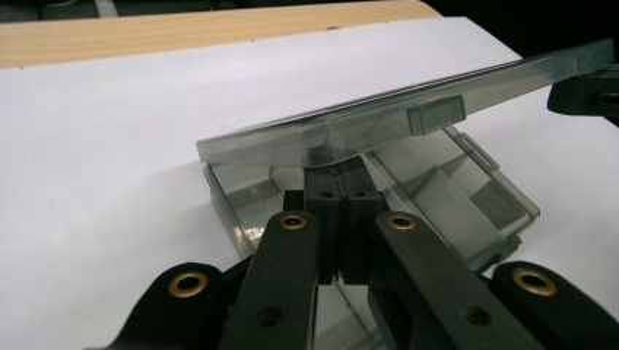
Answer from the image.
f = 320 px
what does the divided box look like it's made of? clear, greyish plastic
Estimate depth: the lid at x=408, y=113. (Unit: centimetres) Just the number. 9.1
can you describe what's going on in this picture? a black two-fingered gripper is reaching over a see-through plastic organizer box with its lid tilted open. the box has divided compartments and sits on a white surface, with a wooden edge visible behind it. another black part touches or sits near the lid on the right.
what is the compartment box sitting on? a white sheet or surface
